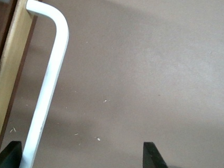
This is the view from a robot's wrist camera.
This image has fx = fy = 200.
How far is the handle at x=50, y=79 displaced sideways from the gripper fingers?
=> 0.8 in left
